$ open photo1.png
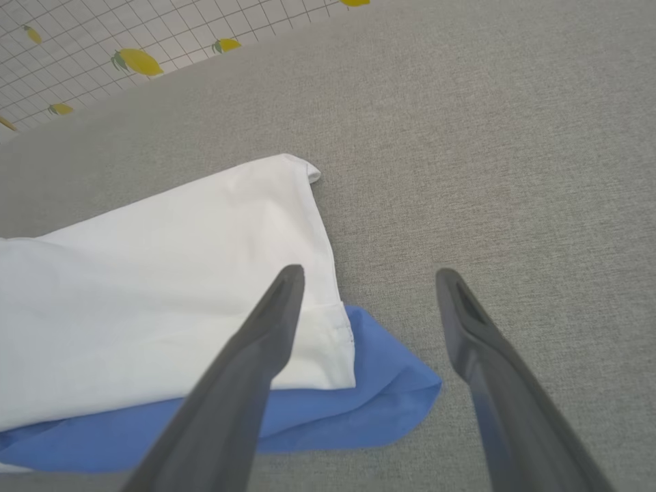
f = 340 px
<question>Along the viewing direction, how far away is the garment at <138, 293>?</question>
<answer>23.4 cm</answer>
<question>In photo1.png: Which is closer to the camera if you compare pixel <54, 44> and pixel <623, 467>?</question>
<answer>Pixel <623, 467></answer>
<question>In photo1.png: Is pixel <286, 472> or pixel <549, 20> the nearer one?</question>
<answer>Pixel <286, 472></answer>
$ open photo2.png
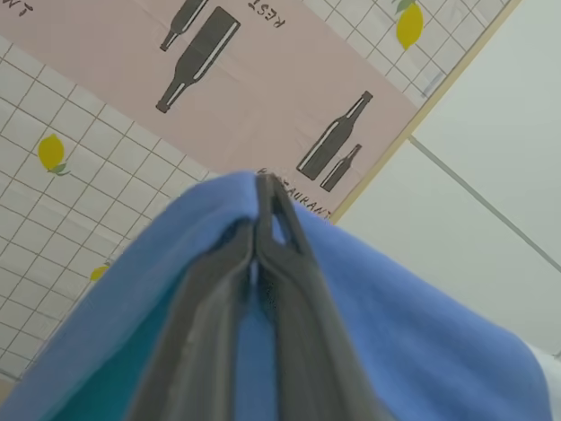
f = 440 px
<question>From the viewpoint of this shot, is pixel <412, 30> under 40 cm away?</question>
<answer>No</answer>
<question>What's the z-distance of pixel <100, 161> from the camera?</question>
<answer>66.0 cm</answer>
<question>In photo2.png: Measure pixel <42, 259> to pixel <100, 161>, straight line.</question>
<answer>19.9 cm</answer>
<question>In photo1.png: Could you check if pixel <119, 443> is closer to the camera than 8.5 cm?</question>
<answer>No</answer>
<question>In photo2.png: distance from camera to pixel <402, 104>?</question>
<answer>77.6 cm</answer>
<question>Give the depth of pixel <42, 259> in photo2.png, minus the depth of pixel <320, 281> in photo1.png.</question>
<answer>51.5 cm</answer>
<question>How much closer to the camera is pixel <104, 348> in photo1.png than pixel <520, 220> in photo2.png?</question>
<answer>86.0 cm</answer>
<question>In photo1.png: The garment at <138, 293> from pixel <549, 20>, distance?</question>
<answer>37.5 cm</answer>
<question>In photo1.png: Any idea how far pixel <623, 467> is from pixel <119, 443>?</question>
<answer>24.3 cm</answer>
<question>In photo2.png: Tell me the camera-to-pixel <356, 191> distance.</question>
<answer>81.8 cm</answer>
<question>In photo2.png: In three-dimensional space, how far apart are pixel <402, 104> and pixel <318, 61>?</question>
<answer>18.0 cm</answer>
